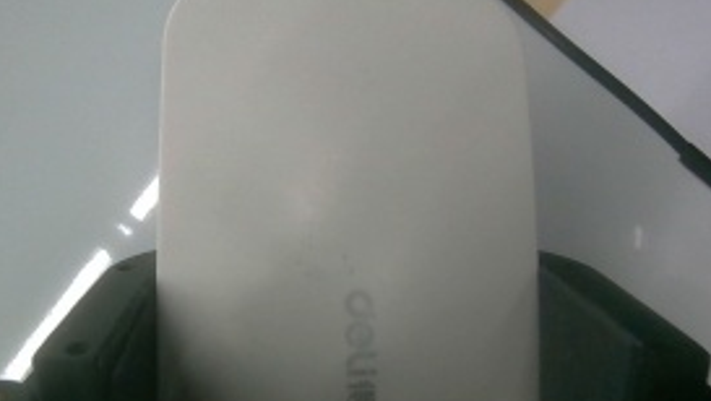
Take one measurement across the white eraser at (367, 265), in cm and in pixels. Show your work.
Physical size ≈ 6.0 cm
Endpoints: (157, 265), (535, 265)
Size in pixels = 535 − 157 = 378 px
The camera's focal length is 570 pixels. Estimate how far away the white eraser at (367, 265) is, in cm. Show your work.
Distance from the camera = focal length × physical size / size in pixels = 570 × 6.0 / 378 = 9.0 cm
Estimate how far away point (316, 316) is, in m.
0.087
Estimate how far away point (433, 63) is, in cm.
9.2
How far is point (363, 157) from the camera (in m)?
0.089
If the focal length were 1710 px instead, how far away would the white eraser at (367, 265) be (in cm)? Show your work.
Distance from the camera = focal length × physical size / size in pixels = 1710 × 6.0 / 378 = 27.1 cm
